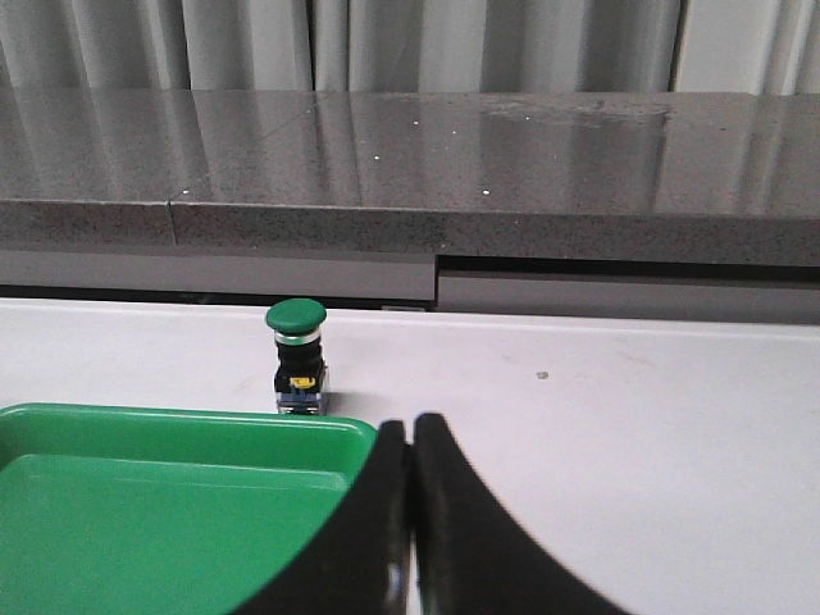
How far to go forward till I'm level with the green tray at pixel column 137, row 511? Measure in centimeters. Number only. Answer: 18.6
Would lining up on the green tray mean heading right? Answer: no
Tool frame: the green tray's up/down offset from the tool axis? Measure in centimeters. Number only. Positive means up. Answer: -16.5
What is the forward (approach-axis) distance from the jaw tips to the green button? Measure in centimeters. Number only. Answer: 26.6
